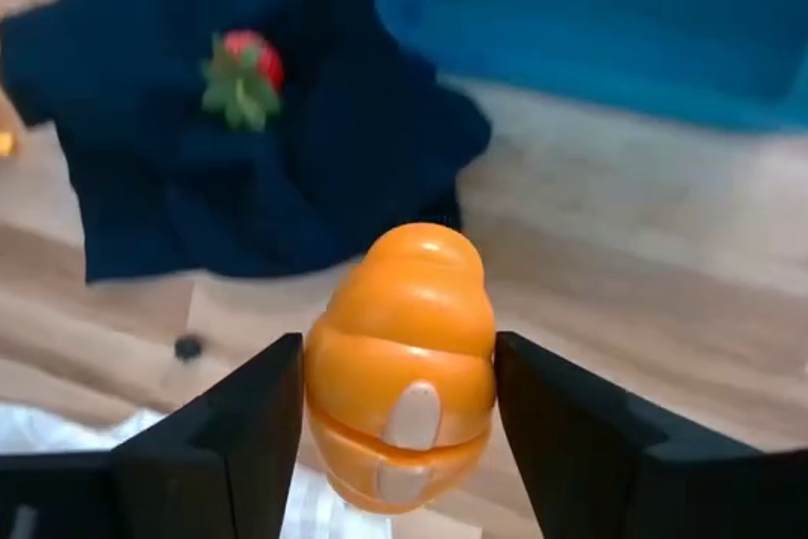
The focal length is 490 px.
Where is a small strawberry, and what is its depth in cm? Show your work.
Pixel: (238, 75)
Endpoints: (205, 78), (281, 82)
Apparent size = √((281 − 205)² + (82 − 78)²) = 76 px
Actual size ≈ 3.5 cm
Distance from the camera = focal length × actual size / apparent size = 490 × 3.5 / 76 = 22.6 cm
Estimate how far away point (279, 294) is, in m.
0.277
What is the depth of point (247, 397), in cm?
7.3
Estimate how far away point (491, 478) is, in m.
0.260
